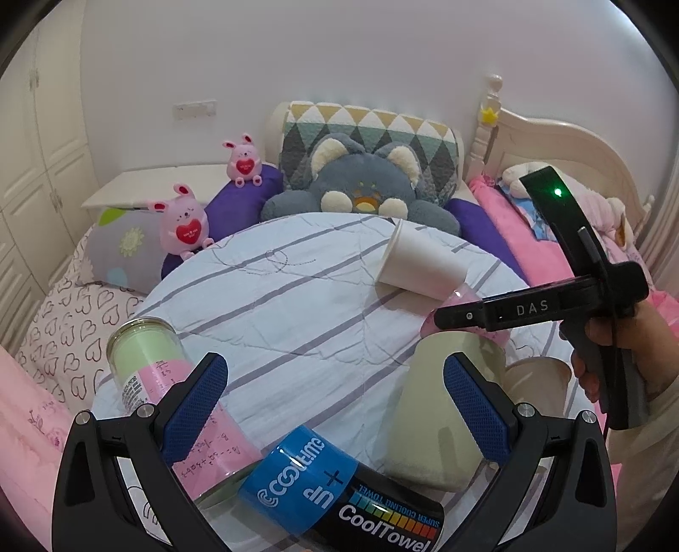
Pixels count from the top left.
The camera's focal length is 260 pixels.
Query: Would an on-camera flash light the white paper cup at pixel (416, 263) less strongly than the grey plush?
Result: no
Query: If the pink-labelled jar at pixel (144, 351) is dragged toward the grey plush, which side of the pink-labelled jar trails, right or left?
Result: left
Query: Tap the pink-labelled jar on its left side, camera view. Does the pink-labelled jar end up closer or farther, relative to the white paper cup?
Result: closer
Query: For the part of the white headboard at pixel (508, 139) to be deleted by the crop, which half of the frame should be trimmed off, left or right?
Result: right
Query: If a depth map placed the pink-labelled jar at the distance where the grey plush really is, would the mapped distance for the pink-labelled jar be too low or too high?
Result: too high
